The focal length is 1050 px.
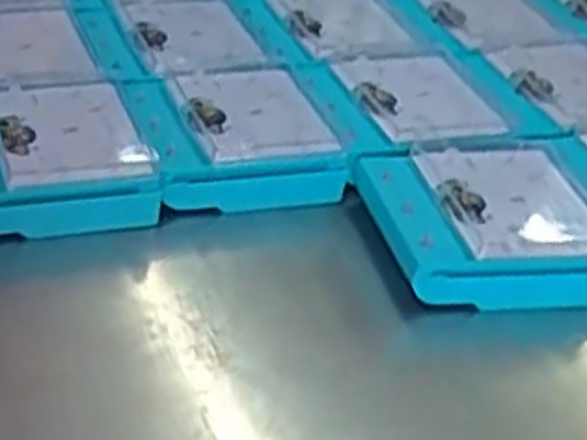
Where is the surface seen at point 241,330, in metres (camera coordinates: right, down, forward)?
(-0.026, 0.055, 0.528)

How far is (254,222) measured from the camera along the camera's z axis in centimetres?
61.0

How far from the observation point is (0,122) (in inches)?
22.12

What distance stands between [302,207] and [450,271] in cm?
10.6

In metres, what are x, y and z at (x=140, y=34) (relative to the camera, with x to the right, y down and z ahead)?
(-0.099, -0.121, 0.680)

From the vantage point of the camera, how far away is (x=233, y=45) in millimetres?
689

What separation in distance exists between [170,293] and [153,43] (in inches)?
8.56

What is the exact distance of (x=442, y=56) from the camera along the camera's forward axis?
72.5 centimetres

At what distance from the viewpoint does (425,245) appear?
55.3 cm

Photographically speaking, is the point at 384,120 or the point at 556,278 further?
the point at 384,120

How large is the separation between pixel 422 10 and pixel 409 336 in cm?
30.2

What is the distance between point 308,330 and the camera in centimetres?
54.4

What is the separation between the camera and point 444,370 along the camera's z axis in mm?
539

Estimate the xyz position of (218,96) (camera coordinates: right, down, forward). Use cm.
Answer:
(-4.5, -7.5, 63.8)

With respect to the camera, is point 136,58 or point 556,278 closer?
point 556,278

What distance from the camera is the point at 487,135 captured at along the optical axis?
0.642 metres

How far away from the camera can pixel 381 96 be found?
663mm

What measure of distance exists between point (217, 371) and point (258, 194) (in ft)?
0.466

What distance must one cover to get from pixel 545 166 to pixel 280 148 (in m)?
0.154

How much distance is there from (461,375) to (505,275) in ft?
0.193
